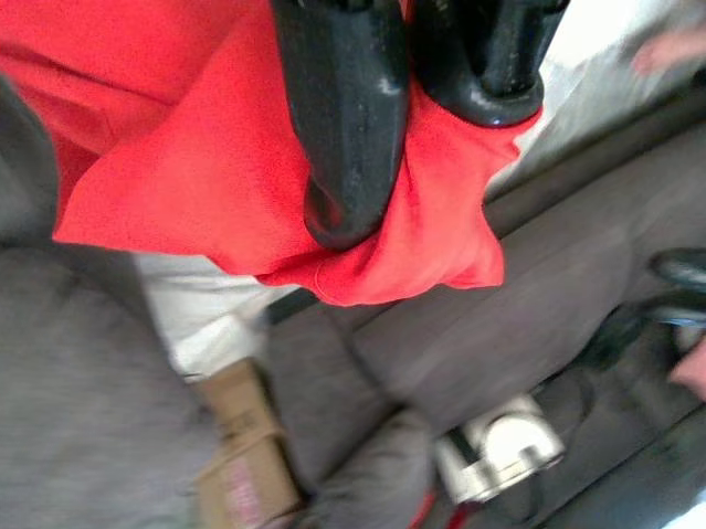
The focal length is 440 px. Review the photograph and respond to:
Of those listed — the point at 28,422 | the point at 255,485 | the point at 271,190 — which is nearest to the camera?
the point at 271,190

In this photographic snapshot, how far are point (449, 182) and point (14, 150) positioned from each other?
15.09 inches

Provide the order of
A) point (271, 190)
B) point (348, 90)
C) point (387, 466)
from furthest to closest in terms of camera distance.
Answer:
1. point (387, 466)
2. point (271, 190)
3. point (348, 90)

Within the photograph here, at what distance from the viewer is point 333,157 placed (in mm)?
63

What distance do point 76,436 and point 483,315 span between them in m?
0.793

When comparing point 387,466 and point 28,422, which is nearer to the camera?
point 28,422

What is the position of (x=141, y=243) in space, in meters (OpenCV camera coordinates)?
(-0.058, -0.006, 0.119)

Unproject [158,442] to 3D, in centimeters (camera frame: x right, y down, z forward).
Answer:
(-15.5, 14.2, 34.4)

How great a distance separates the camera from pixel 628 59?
1136mm

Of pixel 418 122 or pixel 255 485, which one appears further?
pixel 255 485

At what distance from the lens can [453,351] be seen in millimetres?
917

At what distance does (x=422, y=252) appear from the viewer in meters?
0.078

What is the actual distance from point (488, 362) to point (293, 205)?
36.64 inches

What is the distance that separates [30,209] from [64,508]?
0.226 meters

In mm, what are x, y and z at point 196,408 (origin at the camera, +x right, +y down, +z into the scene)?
(-138, 127, 382)

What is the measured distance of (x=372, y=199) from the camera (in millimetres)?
69

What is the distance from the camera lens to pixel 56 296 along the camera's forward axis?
29.7 centimetres

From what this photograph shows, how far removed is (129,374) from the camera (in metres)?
0.321

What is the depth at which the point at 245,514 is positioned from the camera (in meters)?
0.982

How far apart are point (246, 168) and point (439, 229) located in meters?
0.045

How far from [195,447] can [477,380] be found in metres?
0.715

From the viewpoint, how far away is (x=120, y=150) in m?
0.109
